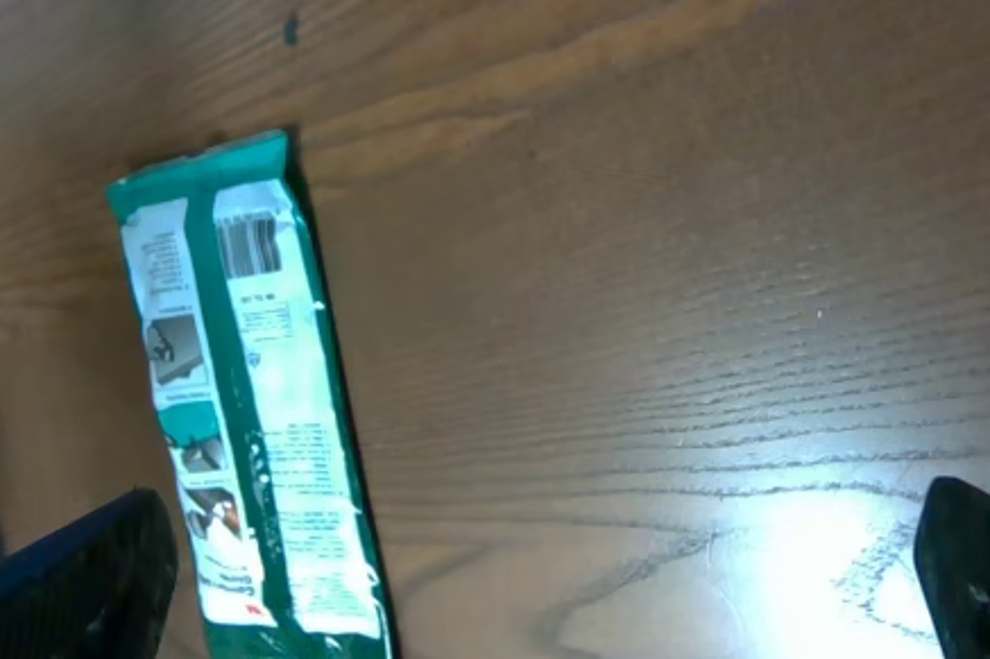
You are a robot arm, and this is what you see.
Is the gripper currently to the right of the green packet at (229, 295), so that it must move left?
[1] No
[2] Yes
[2] Yes
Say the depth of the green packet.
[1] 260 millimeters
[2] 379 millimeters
[2] 379 millimeters
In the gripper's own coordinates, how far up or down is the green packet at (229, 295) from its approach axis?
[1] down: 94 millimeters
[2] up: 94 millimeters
[1] down: 94 millimeters
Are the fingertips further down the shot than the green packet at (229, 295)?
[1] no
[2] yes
[2] yes
